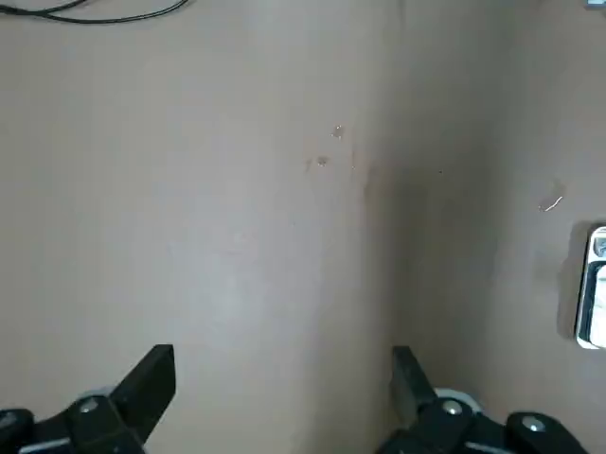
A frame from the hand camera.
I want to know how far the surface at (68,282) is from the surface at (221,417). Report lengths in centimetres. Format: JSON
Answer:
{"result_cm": 35.9}
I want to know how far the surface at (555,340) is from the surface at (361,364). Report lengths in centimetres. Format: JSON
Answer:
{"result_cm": 33.3}
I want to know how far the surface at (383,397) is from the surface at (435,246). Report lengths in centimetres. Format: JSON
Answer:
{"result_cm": 28.1}
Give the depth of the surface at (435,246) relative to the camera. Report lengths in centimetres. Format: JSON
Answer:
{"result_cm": 60.8}
